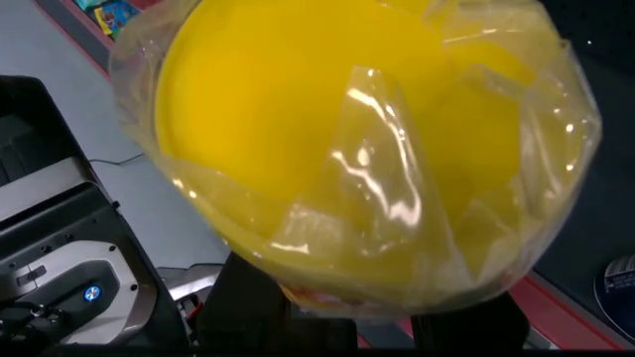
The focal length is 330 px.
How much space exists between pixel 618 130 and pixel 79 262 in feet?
2.007

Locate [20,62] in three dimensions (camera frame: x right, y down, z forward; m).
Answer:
(-1.552, -0.613, 1.700)

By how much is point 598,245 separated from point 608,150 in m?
0.112

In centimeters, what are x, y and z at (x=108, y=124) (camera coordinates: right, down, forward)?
(-96.4, -25.6, 150.0)

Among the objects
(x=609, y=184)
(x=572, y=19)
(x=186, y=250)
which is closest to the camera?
(x=609, y=184)

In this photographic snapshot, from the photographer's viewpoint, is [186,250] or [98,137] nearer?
[186,250]

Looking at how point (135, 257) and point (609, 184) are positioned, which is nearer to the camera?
point (609, 184)

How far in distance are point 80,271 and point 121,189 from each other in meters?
1.113

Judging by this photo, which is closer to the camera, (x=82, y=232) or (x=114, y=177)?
(x=82, y=232)

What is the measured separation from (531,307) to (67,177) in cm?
53.2

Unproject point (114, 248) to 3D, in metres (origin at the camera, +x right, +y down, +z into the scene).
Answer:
(-0.250, 0.085, 0.402)

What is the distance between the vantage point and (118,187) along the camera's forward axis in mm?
1360

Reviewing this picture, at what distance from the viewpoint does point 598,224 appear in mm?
282

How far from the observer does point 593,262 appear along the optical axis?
0.871ft

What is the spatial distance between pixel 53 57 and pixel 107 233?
6.101 feet

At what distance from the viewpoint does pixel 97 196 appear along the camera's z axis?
1.399ft

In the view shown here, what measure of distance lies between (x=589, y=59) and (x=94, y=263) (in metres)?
0.641

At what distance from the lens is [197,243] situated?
4.024 ft

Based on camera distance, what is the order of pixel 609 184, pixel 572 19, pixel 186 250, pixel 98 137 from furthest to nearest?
pixel 98 137, pixel 186 250, pixel 572 19, pixel 609 184

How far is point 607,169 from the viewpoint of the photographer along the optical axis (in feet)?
1.023

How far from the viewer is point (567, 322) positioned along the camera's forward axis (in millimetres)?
257

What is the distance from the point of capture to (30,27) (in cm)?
182.0

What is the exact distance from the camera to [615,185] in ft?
0.992
